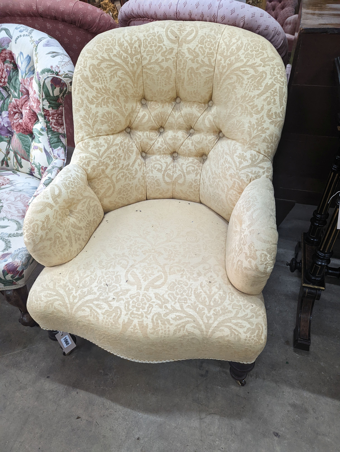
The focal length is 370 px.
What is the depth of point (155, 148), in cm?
118.6
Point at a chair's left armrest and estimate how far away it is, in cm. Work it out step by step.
Location: (252, 237)
Opposite edges: (245, 293), (260, 178)
Apparent size = sqrt((260 - 245)^2 + (293 - 178)^2) = 116 px
Physical size: about 28.1 cm
Depth = focal length * physical size / apparent size = 370 * 28.1 / 116 = 89.6 cm
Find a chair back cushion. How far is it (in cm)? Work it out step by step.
Location: (178, 113)
Opposite edges: (75, 129), (286, 95)
Apparent size = sqrt((286 - 75)^2 + (129 - 95)^2) = 214 px
Physical size: about 62.8 cm
Depth = focal length * physical size / apparent size = 370 * 62.8 / 214 = 108.6 cm
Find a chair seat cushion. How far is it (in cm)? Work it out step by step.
Location: (154, 288)
Opposite edges: (42, 273), (262, 302)
Apparent size = sqrt((262 - 42)^2 + (302 - 273)^2) = 222 px
Physical size: about 56.5 cm
Depth = focal length * physical size / apparent size = 370 * 56.5 / 222 = 94.2 cm
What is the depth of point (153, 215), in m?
1.15
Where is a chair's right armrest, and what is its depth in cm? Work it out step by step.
Location: (62, 218)
Opposite edges: (41, 263), (83, 170)
Apparent size = sqrt((83 - 41)^2 + (263 - 170)^2) = 102 px
Physical size: about 27.6 cm
Depth = focal length * physical size / apparent size = 370 * 27.6 / 102 = 100.1 cm
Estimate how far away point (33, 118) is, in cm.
125.1
